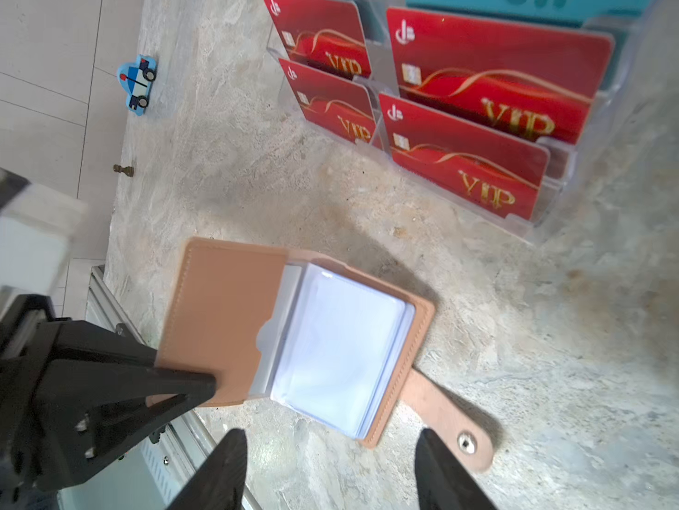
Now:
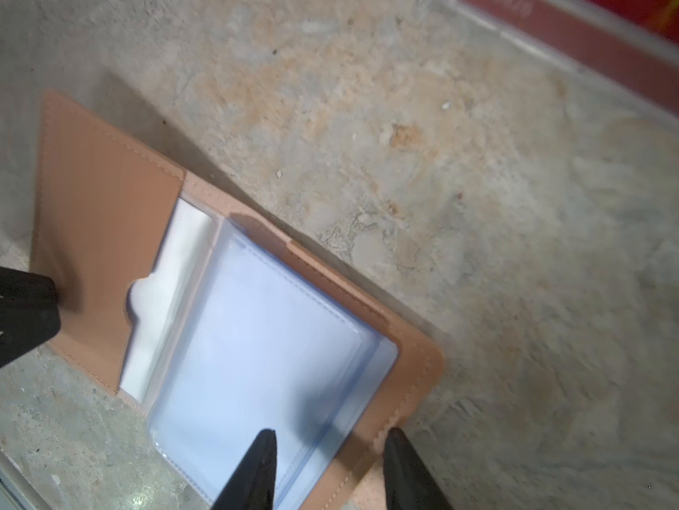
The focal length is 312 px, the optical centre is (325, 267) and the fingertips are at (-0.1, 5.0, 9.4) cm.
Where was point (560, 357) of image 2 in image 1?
[469, 326]
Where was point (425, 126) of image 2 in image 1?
[406, 227]
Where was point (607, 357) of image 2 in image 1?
[488, 324]
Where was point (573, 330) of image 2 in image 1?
[473, 312]
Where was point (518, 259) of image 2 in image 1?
[447, 281]
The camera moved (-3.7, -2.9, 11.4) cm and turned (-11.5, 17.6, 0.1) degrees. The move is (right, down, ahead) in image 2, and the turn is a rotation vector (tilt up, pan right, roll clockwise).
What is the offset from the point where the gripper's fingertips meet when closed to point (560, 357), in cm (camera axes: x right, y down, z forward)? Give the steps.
Same point in image 1: (469, 326)
Lens distortion: small
With the camera's turn undone = (469, 326) rotated by (11.5, -17.6, -0.1) degrees = (363, 260)
Parallax in x = 363 − 560 = -197 px
Pixels from centre = 363 − 325 = 38 px
Depth = (focal length × move right − pixels from centre × move ahead) ÷ parallax = (312 × (-3.7) − 38 × 11.4) ÷ (-197) = (-1154.4 − 433.2) ÷ (-197) = -1587.6 ÷ (-197) = 8.1 cm
Right of the camera ≈ 6.2 cm
Down from the camera ≈ 2.1 cm
From the fingertips = (right, down, depth) − fingertips = (6.2, 2.1, 8.1) − (-0.1, 5.0, 9.4) = (6.3, -2.9, -1.3) cm
Between the fingers? no
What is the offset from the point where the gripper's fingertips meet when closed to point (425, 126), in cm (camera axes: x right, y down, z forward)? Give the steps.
Same point in image 1: (406, 227)
Lens distortion: small
With the camera's turn undone = (406, 227) rotated by (11.5, -17.6, -0.1) degrees = (309, 163)
Parallax in x = 309 − 425 = -116 px
Pixels from centre = 309 − 325 = -16 px
Depth = (focal length × move right − pixels from centre × move ahead) ÷ parallax = (312 × (-3.7) − (-16) × 11.4) ÷ (-116) = (-1154.4 − (-182.4)) ÷ (-116) = -972 ÷ (-116) = 8.4 cm
Right of the camera ≈ 2.7 cm
Down from the camera ≈ -3.6 cm
From the fingertips = (right, down, depth) − fingertips = (2.7, -3.6, 8.4) − (-0.1, 5.0, 9.4) = (2.8, -8.6, -1.0) cm
Between the fingers? no
